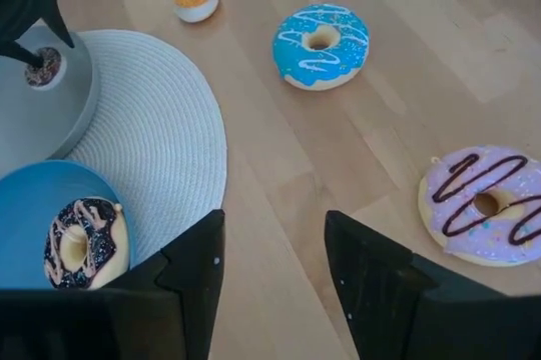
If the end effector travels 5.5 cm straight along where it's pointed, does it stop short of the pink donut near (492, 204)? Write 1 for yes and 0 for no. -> 1
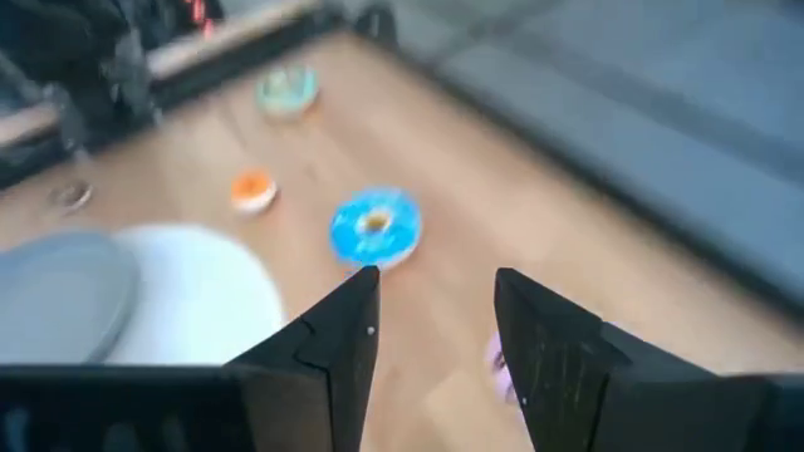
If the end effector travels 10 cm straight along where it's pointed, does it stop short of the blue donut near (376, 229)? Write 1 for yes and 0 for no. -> 1
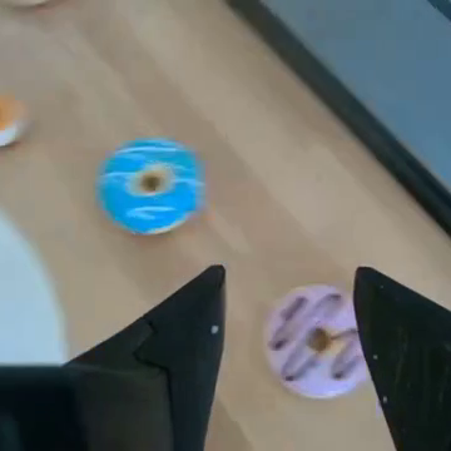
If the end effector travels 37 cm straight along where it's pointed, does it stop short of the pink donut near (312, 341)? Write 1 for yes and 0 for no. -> 0
